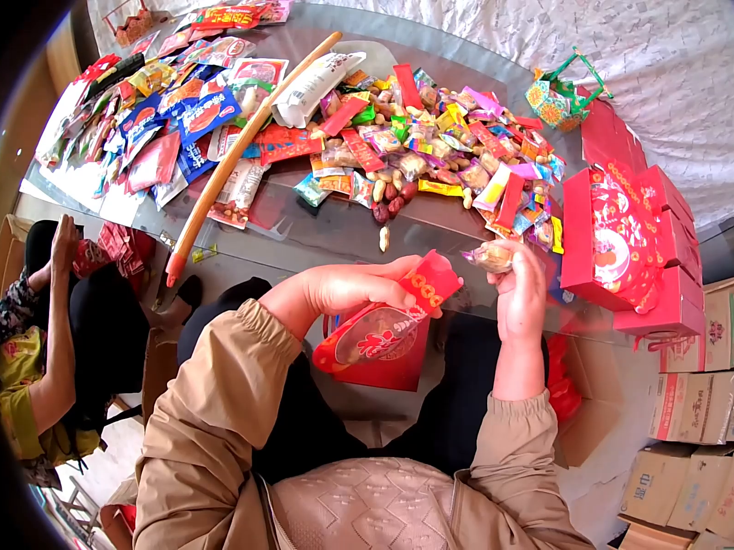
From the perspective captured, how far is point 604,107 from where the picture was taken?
60.6 cm

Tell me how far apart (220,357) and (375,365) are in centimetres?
39.1

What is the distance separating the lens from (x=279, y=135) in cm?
43.1

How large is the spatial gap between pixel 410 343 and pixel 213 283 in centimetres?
67.7

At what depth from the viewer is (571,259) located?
43.9 centimetres

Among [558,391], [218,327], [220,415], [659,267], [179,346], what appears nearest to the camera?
[220,415]

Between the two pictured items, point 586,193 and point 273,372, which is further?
point 586,193

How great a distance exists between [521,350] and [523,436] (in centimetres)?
11.6

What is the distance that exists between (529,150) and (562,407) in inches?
33.76

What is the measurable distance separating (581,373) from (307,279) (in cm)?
95.0

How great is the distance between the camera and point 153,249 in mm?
723

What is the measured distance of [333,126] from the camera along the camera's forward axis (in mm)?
417

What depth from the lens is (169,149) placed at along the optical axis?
0.38 meters

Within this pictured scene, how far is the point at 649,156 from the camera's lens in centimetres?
62.9

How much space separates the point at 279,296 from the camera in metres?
0.29

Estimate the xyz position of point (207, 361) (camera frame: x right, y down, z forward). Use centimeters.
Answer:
(-16.6, 8.6, 24.6)

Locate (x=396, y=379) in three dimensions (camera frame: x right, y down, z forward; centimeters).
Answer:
(6.0, 23.0, 58.8)

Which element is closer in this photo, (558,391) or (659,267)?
(659,267)

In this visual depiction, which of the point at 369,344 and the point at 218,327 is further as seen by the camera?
the point at 369,344

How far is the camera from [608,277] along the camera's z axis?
0.41 m

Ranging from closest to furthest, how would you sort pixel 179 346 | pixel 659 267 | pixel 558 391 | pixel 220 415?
pixel 220 415, pixel 179 346, pixel 659 267, pixel 558 391

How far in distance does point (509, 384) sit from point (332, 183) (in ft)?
1.25

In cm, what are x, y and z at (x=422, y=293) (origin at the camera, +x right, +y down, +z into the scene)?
(5.7, 2.0, 28.7)
